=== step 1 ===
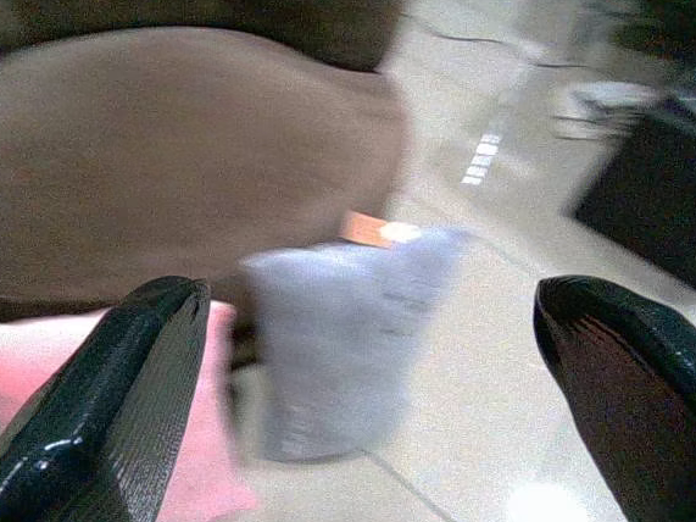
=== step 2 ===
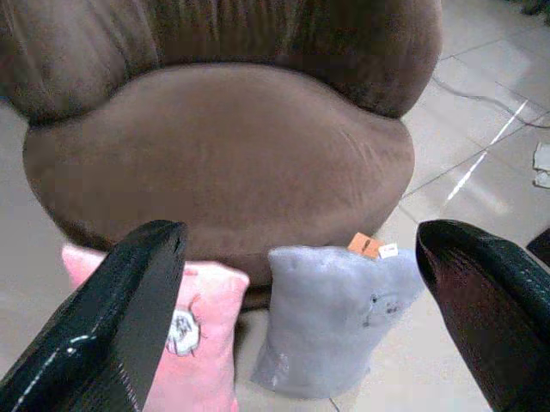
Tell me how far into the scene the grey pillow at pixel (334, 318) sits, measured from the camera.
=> 52 cm
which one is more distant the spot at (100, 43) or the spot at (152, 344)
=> The spot at (100, 43)
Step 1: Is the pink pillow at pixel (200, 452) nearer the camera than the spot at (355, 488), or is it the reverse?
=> The pink pillow at pixel (200, 452)
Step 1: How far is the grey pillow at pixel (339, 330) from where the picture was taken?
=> 56 cm
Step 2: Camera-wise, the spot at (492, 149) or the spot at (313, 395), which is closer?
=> The spot at (313, 395)
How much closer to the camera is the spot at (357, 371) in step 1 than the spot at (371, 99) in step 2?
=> 14 cm
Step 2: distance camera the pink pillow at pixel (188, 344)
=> 51 cm
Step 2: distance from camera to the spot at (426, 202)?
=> 109 cm
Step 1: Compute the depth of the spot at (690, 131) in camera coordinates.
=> 90 cm
